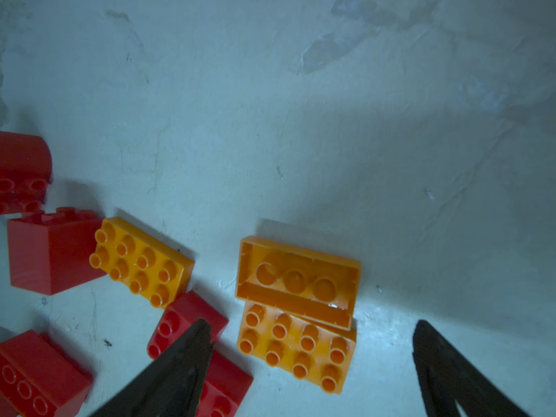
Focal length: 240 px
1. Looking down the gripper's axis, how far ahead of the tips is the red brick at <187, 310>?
37 mm
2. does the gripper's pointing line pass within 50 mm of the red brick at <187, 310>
no
